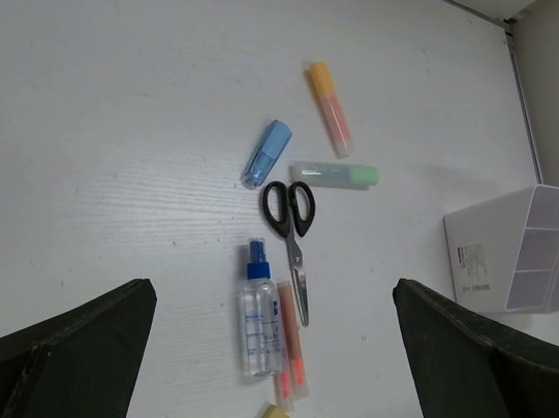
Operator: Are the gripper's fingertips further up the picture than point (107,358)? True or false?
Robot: True.
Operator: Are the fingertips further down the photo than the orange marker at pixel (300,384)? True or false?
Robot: False.
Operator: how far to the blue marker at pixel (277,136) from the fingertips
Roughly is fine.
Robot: Approx. 32 centimeters.
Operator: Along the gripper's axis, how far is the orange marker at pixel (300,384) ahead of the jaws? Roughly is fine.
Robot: Approx. 7 centimeters.
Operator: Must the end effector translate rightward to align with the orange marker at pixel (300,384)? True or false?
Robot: True.
